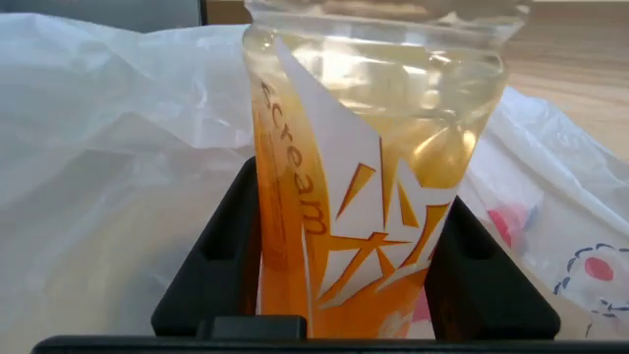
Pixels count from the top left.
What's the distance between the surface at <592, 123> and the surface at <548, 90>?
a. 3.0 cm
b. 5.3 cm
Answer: b
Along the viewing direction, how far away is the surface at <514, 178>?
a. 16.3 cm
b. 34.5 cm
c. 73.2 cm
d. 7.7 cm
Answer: a
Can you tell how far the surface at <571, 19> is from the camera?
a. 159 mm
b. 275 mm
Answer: b
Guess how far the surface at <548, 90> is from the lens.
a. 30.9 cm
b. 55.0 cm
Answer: a
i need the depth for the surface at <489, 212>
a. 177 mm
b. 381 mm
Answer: a
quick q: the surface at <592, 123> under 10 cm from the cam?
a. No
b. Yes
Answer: a
